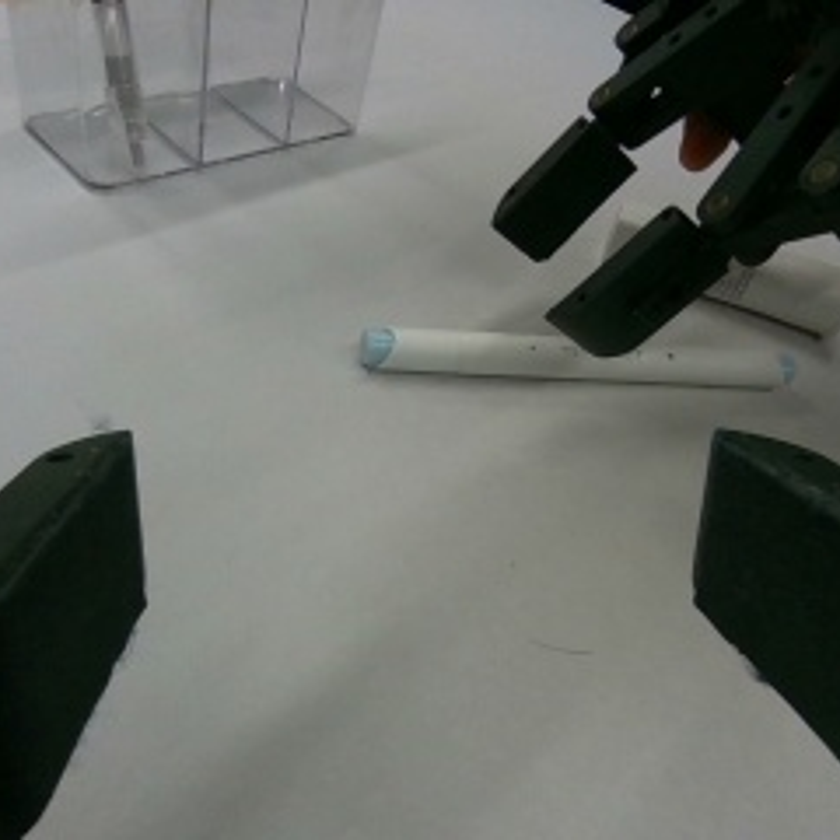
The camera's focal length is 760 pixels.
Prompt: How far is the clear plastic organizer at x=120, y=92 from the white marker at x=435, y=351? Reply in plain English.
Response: Looks like 13.3 cm.

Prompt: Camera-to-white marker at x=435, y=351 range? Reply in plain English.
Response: That's 22.3 cm.

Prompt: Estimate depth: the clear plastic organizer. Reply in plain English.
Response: I'd say 24.5 cm.

